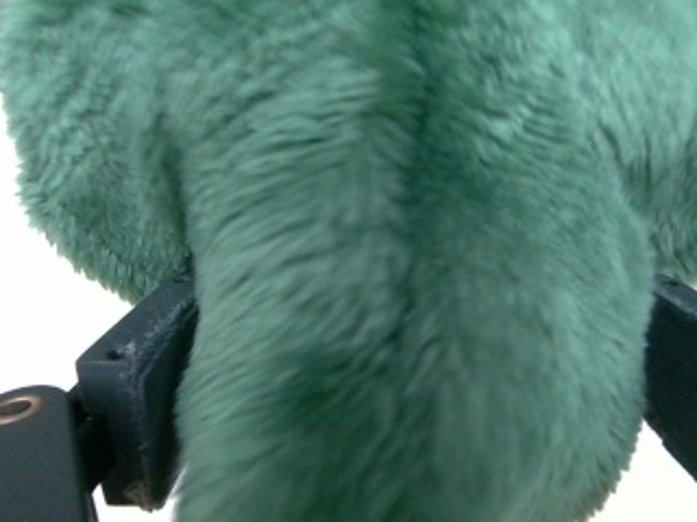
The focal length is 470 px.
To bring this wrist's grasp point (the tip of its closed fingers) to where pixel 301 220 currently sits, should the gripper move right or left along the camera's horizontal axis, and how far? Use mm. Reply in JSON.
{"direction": "left", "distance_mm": 22}

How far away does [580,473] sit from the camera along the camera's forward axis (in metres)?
0.06

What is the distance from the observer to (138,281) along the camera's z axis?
3.76 inches

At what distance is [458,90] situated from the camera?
67 mm

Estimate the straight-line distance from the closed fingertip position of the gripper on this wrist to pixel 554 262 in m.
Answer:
0.05

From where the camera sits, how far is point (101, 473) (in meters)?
0.07

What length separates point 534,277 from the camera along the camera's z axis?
64 millimetres

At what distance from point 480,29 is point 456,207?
0.086ft

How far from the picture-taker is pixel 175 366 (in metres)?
0.08

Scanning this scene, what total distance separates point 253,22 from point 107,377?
0.05 metres

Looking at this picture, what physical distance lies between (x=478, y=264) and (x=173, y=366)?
0.166 ft

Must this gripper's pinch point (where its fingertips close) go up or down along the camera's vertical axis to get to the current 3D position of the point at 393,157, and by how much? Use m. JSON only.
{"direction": "up", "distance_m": 0.022}

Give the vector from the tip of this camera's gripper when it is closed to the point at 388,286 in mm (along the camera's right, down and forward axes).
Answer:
(-11, -4, -52)

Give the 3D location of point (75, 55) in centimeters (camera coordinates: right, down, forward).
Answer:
(-4.5, -3.4, 8.1)

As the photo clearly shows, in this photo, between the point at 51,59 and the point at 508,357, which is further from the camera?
the point at 51,59

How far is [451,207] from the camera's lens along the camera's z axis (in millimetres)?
65

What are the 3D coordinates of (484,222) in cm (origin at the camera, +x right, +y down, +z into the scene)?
(1.9, -0.5, 6.5)

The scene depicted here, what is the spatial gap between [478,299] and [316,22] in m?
0.04

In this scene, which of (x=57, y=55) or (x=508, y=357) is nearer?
(x=508, y=357)

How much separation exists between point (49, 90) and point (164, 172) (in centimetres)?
2.5

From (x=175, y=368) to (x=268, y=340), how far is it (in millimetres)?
27

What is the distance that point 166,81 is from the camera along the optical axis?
7.4 centimetres

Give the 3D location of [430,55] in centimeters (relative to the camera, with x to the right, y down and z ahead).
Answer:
(1.2, -2.9, 6.6)

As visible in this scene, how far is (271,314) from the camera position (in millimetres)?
61

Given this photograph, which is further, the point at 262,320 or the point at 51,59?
the point at 51,59
